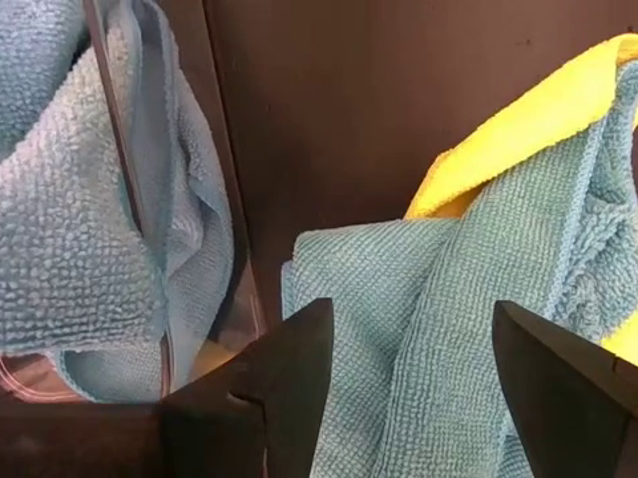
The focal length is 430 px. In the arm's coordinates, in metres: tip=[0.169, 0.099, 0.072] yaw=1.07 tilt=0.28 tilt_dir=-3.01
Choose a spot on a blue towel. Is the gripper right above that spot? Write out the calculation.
Blue towel: at (72, 290)
Where the gripper would land: (425, 291)
Error right in the picture ≈ -0.062 m
Error up in the picture ≈ 0.013 m
Picture right, in the arm's axes = (cos(yaw), sin(yaw)) = (cos(1.07), sin(1.07)) = (0.480, 0.877)
Picture up, in the arm's axes = (-sin(yaw), cos(yaw)) = (-0.877, 0.480)
Move = error right × picture right + error up × picture up = -0.062 × (0.480, 0.877) + 0.013 × (-0.877, 0.480) = (-0.041, -0.048) m
New position = tip + move = (0.169, 0.099) + (-0.041, -0.048) = (0.128, 0.051) m
Length of the move = √((-0.041)² + (-0.048)²) = 0.063 m
Lined up (within 0.02 m)? 0.063 ≥ 0.02, so no
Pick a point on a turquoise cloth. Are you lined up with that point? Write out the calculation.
Turquoise cloth: at (538, 250)
Where the gripper would land: (425, 291)
Error right in the picture ≈ 0.035 m
Error up in the picture ≈ 0.013 m
Picture right, in the arm's axes = (cos(yaw), sin(yaw)) = (cos(1.07), sin(1.07)) = (0.480, 0.877)
Picture up, in the arm's axes = (-sin(yaw), cos(yaw)) = (-0.877, 0.480)
Move = error right × picture right + error up × picture up = 0.035 × (0.480, 0.877) + 0.013 × (-0.877, 0.480) = (0.005, 0.037) m
New position = tip + move = (0.169, 0.099) + (0.005, 0.037) = (0.174, 0.136) m
Length of the move = √(0.005² + 0.037²) = 0.037 m
Lined up (within 0.02 m)? 0.037 ≥ 0.02, so no
